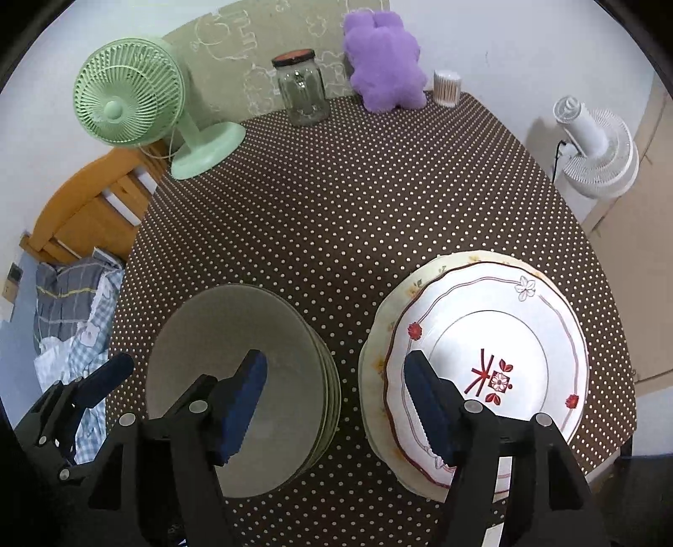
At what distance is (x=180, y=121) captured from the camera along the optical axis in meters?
0.34

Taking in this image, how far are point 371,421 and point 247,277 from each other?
0.20 metres

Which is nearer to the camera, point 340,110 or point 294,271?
point 294,271

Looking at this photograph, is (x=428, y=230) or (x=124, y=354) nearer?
(x=124, y=354)

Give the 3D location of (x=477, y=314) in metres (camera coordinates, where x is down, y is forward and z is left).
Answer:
(0.022, 0.187, -0.116)

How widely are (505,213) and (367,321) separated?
220 mm

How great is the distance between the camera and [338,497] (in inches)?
6.64

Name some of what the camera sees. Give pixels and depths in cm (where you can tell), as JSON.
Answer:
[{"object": "glass jar", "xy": [301, 91]}, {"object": "green desk fan", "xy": [126, 97]}, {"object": "cream floral plate", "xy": [379, 379], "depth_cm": 17.1}, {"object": "purple plush toy", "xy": [385, 59]}, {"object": "dotted table", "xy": [358, 202], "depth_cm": 29.8}, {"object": "white fan", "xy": [597, 152]}]

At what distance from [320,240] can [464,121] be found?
0.36 metres

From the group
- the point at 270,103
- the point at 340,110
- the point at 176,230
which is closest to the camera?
the point at 176,230

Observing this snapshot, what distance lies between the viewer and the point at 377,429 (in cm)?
15.6

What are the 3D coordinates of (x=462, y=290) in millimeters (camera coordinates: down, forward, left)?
(2, 185, -99)

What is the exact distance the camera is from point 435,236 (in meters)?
0.26

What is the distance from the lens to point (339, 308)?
0.25 m

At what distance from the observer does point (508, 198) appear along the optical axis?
27.0cm

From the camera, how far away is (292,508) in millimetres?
168

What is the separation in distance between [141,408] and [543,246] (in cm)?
52.6

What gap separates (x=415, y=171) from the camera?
310 mm
